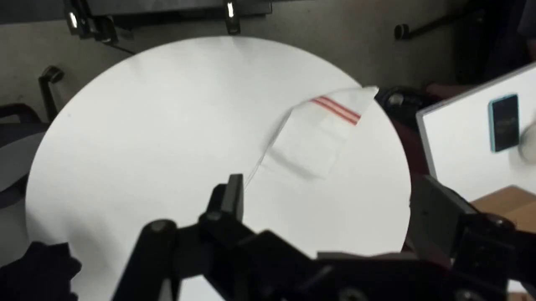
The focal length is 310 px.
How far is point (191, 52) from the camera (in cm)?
60.0
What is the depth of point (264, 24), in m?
1.289
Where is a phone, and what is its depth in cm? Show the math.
Position in the image: (503, 122)
Edges: (488, 123), (519, 122)
Apparent size = sqrt((519 - 488)**2 + (123 - 122)**2) = 31 px
Actual size ~ 7.7 cm
Depth = focal length * actual size / apparent size = 310 * 7.7 / 31 = 77.0 cm
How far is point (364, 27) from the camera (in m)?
1.343
